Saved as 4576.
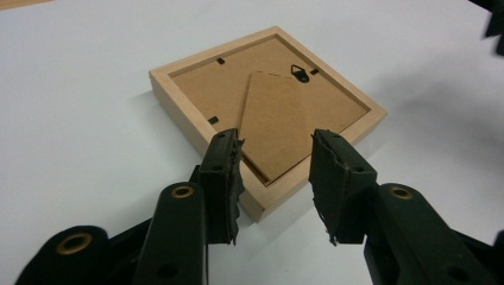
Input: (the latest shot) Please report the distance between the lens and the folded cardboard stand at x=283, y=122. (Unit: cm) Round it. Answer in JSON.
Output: {"answer_cm": 17}
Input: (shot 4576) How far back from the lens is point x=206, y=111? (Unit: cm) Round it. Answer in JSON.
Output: {"answer_cm": 16}
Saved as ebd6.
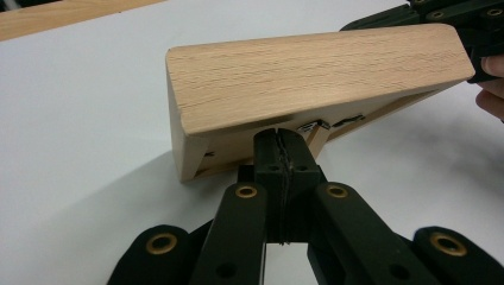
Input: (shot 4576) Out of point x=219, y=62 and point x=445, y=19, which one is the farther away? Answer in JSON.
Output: {"answer": "point x=445, y=19"}
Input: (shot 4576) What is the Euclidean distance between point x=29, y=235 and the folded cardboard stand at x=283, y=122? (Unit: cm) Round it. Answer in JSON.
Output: {"answer_cm": 15}
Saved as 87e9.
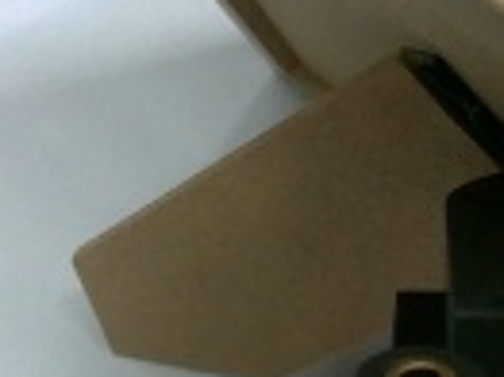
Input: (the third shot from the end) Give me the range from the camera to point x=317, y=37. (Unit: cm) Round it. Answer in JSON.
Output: {"answer_cm": 28}
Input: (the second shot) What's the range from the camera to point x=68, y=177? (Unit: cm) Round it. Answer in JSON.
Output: {"answer_cm": 17}
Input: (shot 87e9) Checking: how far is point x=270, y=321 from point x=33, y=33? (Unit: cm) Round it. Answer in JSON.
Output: {"answer_cm": 11}
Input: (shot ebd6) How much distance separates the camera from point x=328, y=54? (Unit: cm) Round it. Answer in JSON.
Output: {"answer_cm": 9}
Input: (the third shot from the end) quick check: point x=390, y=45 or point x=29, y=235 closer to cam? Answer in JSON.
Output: {"answer": "point x=29, y=235"}
